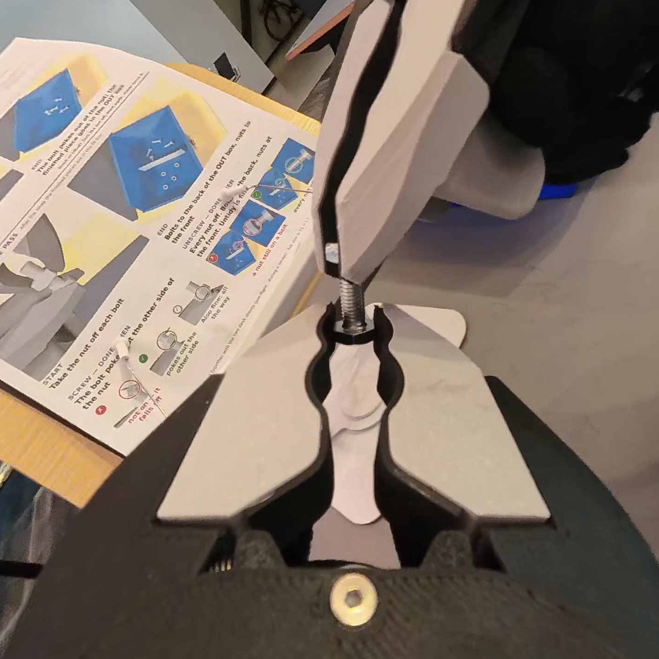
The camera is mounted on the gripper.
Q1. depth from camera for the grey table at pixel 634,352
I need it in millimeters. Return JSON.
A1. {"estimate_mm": 249}

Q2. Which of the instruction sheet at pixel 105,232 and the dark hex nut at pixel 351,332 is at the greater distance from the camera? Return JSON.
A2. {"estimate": "instruction sheet"}

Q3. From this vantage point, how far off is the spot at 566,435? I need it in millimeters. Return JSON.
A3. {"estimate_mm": 252}

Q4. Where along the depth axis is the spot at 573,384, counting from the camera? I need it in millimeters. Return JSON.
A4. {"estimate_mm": 265}

